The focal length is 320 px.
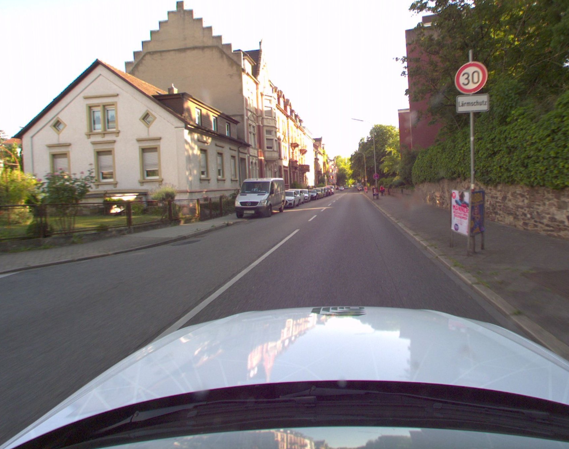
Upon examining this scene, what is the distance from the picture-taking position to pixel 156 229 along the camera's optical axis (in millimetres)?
14381

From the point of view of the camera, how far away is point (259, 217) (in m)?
19.5

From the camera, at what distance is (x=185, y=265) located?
743 cm

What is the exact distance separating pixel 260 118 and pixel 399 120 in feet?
95.1

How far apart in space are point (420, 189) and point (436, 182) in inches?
184

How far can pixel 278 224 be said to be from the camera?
14718mm

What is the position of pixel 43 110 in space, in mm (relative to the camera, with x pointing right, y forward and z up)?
(-15131, 22555, 7355)

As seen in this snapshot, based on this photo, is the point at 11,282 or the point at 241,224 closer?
the point at 11,282

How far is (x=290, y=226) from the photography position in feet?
43.3

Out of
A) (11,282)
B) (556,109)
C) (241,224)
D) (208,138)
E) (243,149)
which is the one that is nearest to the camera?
(556,109)

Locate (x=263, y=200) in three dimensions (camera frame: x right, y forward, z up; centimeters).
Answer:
(-109, 1873, 140)

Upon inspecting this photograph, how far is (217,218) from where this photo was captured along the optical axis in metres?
20.3

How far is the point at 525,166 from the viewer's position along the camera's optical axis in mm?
7086

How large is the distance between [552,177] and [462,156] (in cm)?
555

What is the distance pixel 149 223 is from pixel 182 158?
721 cm

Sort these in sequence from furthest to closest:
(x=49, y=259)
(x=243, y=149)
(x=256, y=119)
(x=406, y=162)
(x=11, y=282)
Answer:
(x=256, y=119) → (x=243, y=149) → (x=406, y=162) → (x=49, y=259) → (x=11, y=282)

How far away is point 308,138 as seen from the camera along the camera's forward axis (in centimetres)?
7545

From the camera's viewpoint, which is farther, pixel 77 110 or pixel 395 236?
pixel 77 110

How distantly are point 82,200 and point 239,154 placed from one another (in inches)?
778

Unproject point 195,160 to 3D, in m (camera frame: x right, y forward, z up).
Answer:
(-5.79, 22.40, 4.30)

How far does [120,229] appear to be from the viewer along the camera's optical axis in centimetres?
1258

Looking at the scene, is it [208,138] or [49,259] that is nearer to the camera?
[49,259]

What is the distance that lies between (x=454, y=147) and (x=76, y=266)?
42.4ft
